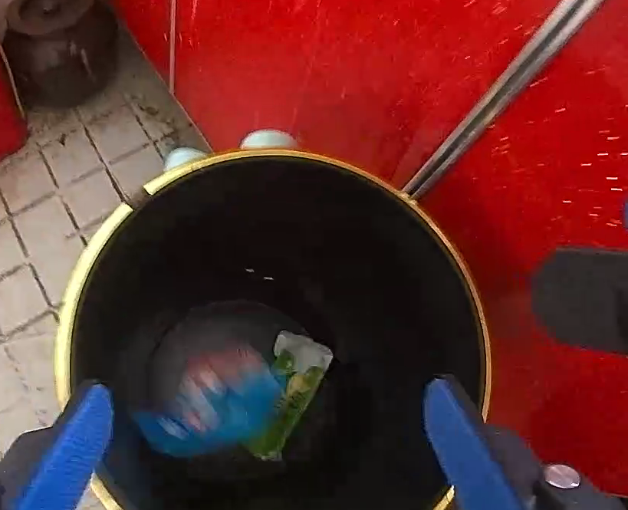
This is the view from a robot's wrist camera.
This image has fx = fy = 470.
depth of the blue-and-pink wrapper at column 212, row 400 -> ~37.8 centimetres
I need to know which is nearer the camera, the green carton at column 290, row 392 or the point at column 455, row 201. -> The point at column 455, row 201
The point at column 24, row 251 — depth? -> ~68.2 centimetres
